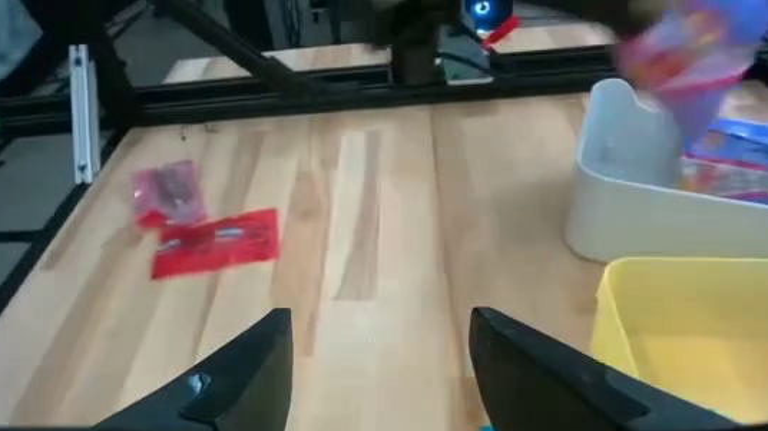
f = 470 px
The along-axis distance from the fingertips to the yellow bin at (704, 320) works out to 16.1 centimetres.
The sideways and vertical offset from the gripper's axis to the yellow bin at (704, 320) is 21.1 centimetres to the right and 8.4 centimetres down.
